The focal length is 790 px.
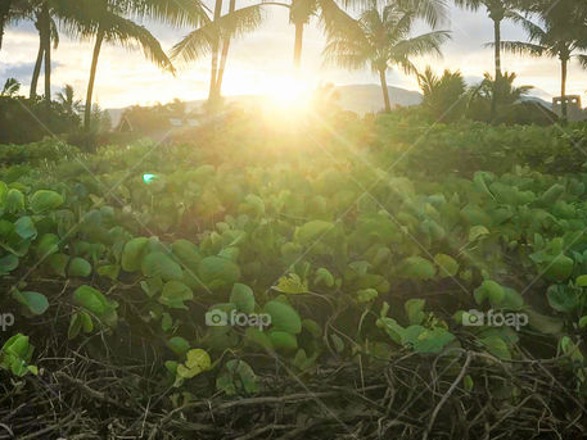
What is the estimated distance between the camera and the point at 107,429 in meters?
2.06

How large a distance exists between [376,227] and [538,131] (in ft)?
12.6

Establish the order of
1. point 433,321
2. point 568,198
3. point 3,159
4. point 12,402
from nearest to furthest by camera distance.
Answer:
point 12,402
point 433,321
point 568,198
point 3,159

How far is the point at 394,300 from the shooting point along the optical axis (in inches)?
106

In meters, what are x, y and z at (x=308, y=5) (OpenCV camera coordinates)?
(0.49, -6.91, 25.07)

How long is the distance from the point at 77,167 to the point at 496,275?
2363 millimetres

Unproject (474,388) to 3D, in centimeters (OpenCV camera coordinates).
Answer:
(52, 49, 245)

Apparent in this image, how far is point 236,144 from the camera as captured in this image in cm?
585

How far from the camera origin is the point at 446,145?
5768 millimetres

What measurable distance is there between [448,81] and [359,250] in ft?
34.1

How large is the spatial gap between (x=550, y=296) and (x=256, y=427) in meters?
1.10

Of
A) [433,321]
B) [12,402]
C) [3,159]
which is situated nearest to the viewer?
[12,402]

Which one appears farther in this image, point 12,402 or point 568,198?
point 568,198

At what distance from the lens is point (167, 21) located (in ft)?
66.9

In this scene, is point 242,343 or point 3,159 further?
point 3,159

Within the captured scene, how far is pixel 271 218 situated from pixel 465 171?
3.31 metres

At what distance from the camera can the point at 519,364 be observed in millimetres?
2520

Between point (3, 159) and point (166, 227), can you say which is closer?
point (166, 227)

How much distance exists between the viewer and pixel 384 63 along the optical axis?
27.2m

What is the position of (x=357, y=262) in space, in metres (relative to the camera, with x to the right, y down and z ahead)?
(0.20, 0.13, 2.55)

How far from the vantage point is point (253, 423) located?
2.24 meters

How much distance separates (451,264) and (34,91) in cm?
2929

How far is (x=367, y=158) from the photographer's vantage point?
14.1 ft
